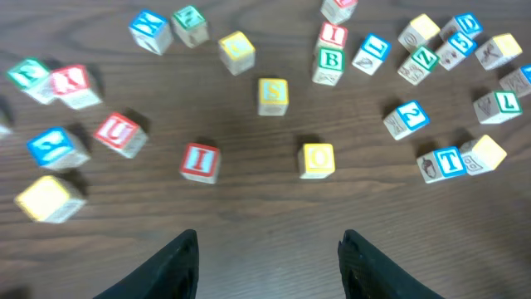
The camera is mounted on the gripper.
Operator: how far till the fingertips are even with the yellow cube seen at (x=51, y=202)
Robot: 11.6 centimeters
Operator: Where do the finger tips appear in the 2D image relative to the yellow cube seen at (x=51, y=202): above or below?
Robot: Below
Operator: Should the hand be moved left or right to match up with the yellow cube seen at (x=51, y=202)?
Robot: Left
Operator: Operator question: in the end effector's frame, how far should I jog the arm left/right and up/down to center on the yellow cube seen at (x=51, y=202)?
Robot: Left 18.7 centimeters, down 7.0 centimeters
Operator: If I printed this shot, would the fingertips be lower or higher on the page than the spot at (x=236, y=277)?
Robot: Higher
